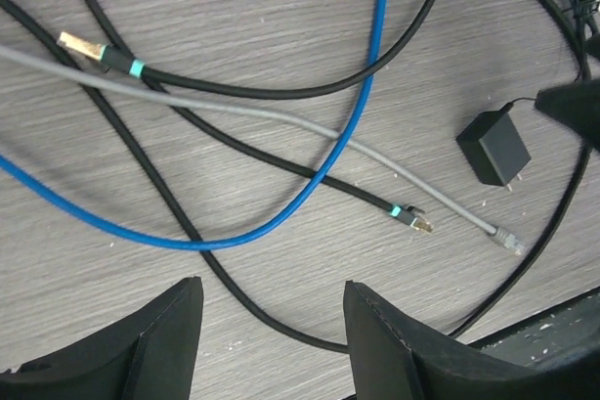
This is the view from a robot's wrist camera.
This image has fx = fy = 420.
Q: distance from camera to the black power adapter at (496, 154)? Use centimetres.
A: 32.2 cm.
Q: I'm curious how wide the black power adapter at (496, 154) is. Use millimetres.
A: 41 mm.
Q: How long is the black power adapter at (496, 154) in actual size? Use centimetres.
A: 5.8 cm.
